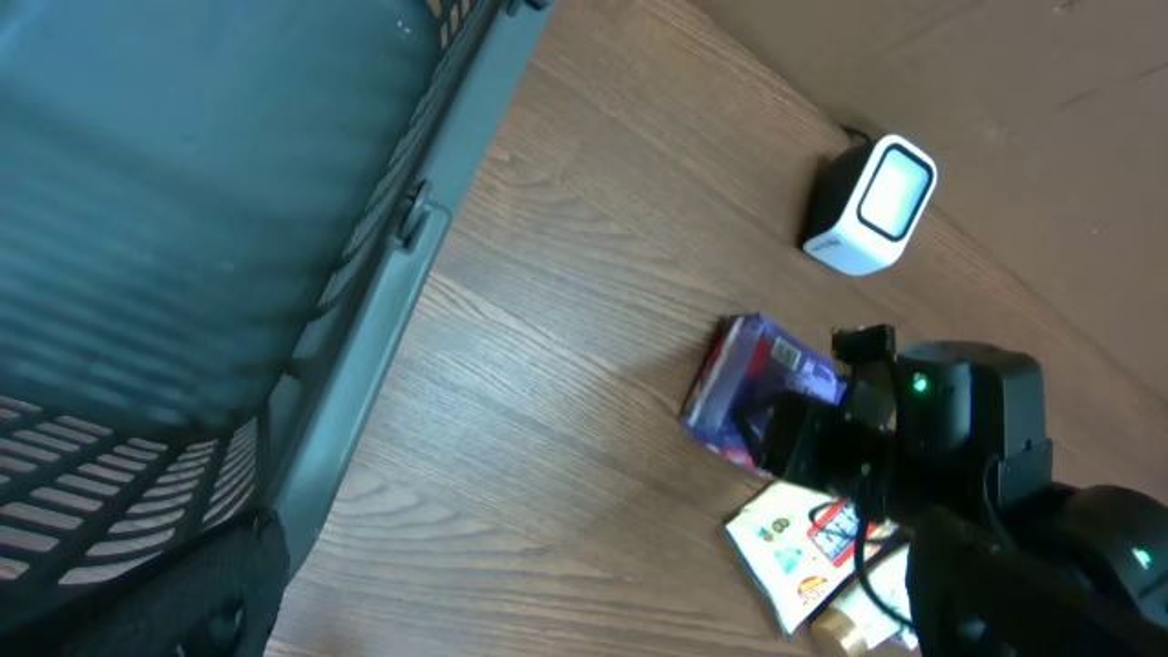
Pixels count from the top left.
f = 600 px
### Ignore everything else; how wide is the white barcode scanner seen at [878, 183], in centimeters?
Around 11.0 centimeters across.

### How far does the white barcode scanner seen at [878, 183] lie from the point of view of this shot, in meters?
It's about 0.574 meters away.

